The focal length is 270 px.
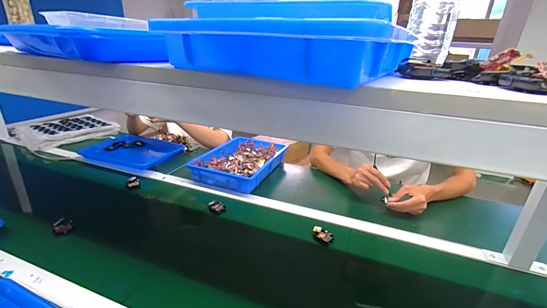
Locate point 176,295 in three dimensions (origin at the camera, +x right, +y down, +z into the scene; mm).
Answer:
(-230, 337, 636)

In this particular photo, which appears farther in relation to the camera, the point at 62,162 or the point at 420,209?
the point at 62,162

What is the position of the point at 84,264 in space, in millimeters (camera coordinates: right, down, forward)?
(-530, 309, 747)

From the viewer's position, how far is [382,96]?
212 mm

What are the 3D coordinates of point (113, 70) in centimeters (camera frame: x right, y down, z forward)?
(-17.4, -9.1, 29.1)

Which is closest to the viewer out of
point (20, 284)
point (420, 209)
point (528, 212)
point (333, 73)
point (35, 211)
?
point (333, 73)

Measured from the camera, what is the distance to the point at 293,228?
27.23 inches

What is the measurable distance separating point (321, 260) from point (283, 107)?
2.208ft

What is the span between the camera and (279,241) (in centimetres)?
79.4

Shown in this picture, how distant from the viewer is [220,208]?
744mm

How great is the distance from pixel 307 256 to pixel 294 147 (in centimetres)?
174.8

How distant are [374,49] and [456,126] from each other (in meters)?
0.086

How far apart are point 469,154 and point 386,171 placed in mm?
828

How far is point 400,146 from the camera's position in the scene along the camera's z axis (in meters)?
0.223

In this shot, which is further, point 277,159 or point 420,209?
point 277,159

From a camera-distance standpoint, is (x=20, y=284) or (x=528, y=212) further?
(x=528, y=212)

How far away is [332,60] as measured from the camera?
188mm

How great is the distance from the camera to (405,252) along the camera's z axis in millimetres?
982

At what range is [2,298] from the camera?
18.63 inches

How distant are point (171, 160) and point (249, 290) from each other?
0.548 metres

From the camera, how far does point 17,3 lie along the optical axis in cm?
71.4

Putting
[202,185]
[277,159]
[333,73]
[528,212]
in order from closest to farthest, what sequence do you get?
[333,73]
[528,212]
[202,185]
[277,159]

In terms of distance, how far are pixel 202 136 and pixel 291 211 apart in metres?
0.511
